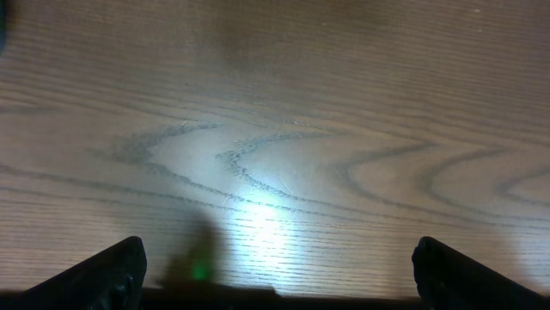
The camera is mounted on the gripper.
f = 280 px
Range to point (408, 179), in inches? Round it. approx. 12 in
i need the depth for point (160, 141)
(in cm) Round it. approx. 26 cm
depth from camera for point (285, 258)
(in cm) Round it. approx. 32 cm
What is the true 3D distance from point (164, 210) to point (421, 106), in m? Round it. approx. 0.28 m
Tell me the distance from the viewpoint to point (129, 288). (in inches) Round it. approx. 4 in
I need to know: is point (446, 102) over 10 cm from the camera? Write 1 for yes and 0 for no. 1
